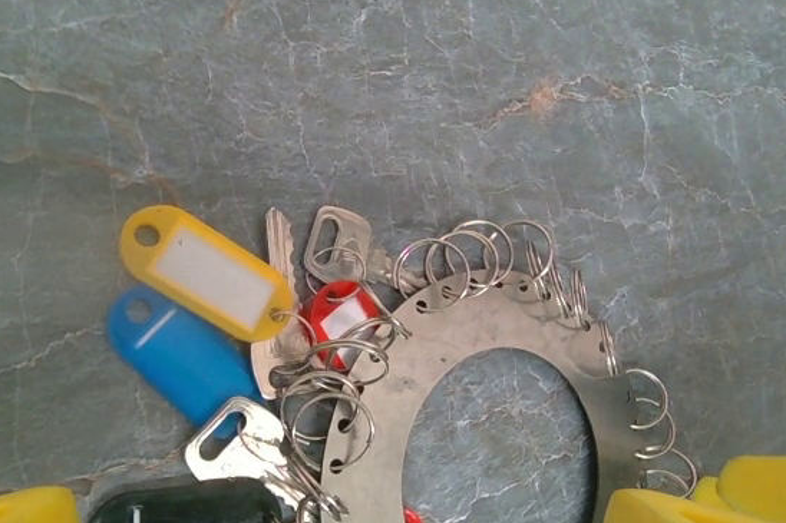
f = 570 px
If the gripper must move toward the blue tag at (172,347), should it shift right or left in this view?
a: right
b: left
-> b
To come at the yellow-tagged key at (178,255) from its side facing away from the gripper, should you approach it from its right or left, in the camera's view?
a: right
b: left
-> b
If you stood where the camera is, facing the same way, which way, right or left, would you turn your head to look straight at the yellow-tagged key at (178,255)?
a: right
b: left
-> b
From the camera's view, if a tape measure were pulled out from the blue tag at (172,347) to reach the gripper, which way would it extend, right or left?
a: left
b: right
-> b
